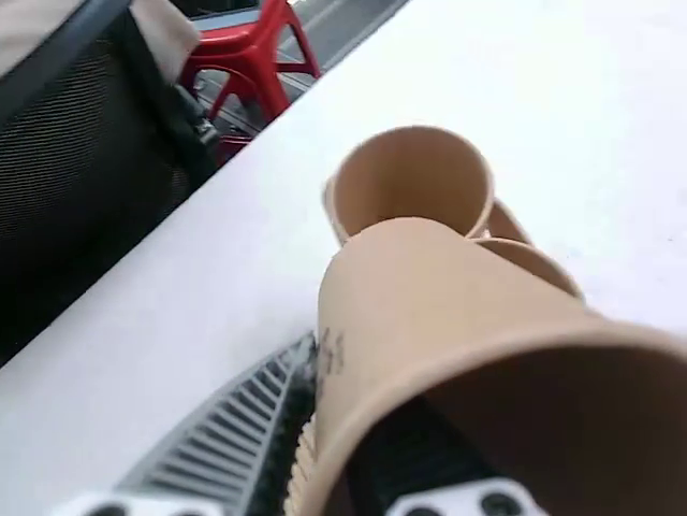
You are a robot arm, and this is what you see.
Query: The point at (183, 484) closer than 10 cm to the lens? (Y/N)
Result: Y
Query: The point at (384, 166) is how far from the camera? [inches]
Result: 10.9 in
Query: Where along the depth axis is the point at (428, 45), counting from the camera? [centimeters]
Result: 45.7 cm
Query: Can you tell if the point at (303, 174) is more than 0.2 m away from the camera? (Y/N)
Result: Y
